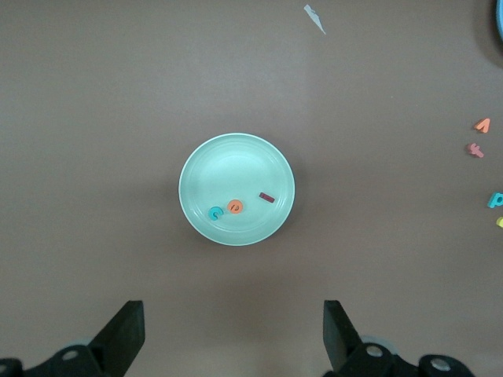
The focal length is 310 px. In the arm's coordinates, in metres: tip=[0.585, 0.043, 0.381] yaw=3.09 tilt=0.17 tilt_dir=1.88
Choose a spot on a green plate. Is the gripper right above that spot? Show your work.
Green plate: pixel (240, 166)
Where the gripper would land: (234, 174)
Gap right in the image ≈ 0.010 m
Gap up in the image ≈ 0.013 m
Image right, in the arm's axes = (cos(yaw), sin(yaw)) = (cos(3.09), sin(3.09)) = (-0.999, 0.052)
Image up, in the arm's axes = (-sin(yaw), cos(yaw)) = (-0.052, -0.999)
Move = gap right × image right + gap up × image up = 0.010 × (-0.999, 0.052) + 0.013 × (-0.052, -0.999) = (-0.011, -0.012) m
Goal = tip + move = (0.585, 0.043) + (-0.011, -0.012) = (0.574, 0.031) m
Distance to move = √((-0.011)² + (-0.012)²) = 0.016 m
Lined up (within 0.02 m)? 0.016 < 0.02, so yes
